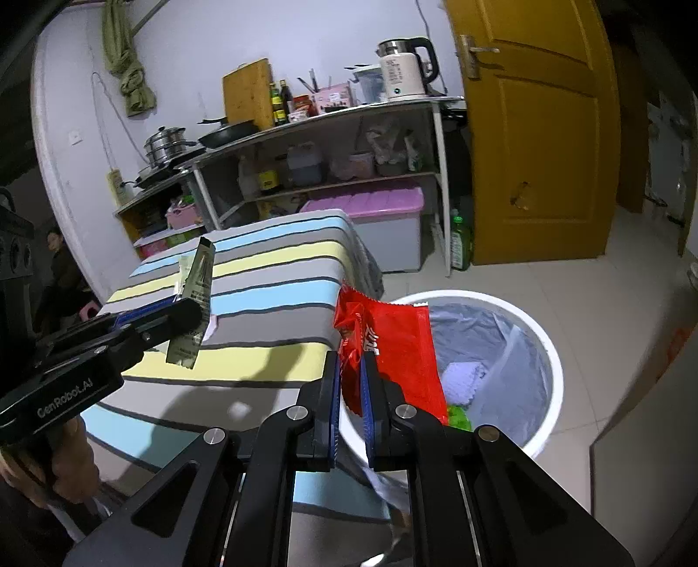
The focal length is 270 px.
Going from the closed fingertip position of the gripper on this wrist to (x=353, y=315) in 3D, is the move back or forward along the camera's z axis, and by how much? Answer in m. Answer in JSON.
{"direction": "forward", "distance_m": 0.021}

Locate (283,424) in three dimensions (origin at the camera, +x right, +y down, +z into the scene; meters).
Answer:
(-0.019, 0.039, 0.072)

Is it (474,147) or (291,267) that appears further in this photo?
(474,147)

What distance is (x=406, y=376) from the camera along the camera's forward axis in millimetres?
143

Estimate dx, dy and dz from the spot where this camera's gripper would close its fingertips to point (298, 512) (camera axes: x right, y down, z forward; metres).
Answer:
(-0.034, 0.108, 0.002)

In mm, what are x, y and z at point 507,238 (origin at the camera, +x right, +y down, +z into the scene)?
(699, -241, 1008)

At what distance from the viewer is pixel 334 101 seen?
87.4 cm

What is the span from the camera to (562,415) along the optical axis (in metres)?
0.531

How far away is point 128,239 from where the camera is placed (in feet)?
4.017

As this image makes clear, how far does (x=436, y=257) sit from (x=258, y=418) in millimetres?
1193

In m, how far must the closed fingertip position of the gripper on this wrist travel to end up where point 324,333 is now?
0.138

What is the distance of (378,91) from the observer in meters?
0.861

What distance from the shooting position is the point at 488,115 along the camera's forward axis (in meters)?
0.717

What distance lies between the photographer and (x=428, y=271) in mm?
1180

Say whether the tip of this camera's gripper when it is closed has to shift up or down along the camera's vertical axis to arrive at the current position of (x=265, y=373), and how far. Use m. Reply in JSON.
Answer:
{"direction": "down", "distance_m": 0.038}

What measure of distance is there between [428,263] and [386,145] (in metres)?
0.576

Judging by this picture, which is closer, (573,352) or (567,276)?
(573,352)

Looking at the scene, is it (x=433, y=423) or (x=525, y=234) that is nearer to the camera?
(x=433, y=423)

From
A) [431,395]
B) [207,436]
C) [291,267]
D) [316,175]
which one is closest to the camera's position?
[207,436]

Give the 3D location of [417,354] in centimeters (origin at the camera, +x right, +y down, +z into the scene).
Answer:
(4.1, 3.6, 15.2)

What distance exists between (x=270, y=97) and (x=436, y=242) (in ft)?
3.795

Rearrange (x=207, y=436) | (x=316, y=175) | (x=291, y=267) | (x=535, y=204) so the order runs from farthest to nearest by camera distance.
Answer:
(x=316, y=175), (x=535, y=204), (x=291, y=267), (x=207, y=436)

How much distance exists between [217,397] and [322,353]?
0.364 ft

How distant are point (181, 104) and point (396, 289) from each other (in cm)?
172.7

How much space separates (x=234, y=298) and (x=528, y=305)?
101.4 centimetres

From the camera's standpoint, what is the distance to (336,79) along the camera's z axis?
0.911 m

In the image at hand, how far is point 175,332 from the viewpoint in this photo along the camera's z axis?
126mm
